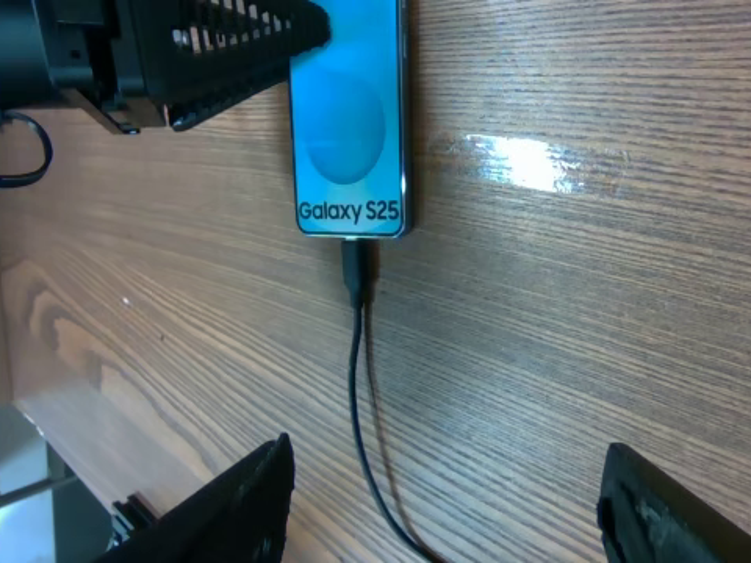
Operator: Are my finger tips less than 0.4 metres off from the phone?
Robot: yes
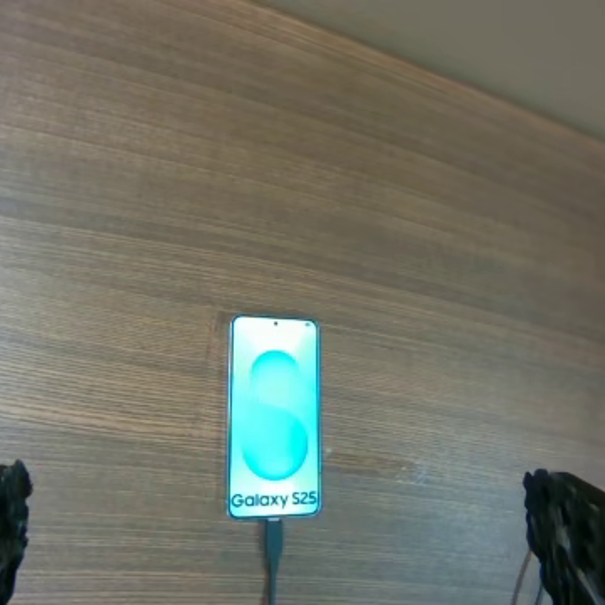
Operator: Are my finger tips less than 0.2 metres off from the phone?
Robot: no
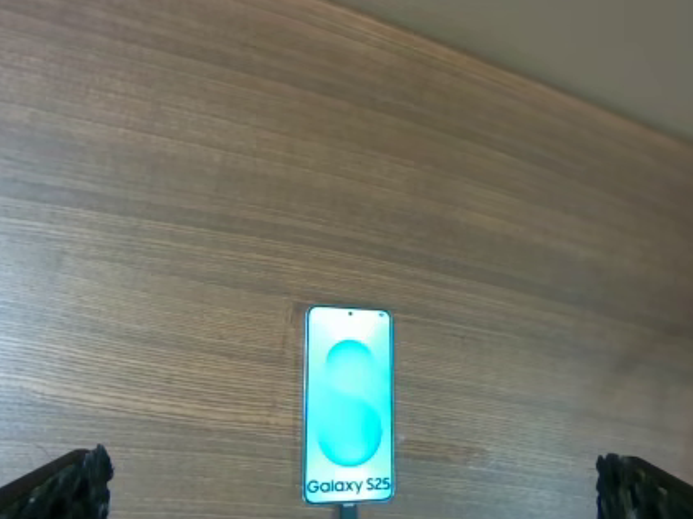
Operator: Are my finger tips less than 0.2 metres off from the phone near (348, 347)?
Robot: no
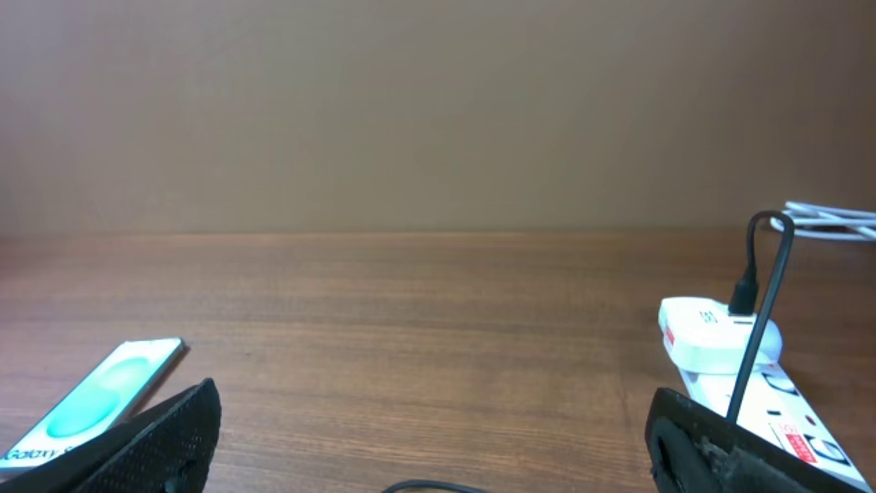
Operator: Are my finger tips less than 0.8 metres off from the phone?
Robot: yes
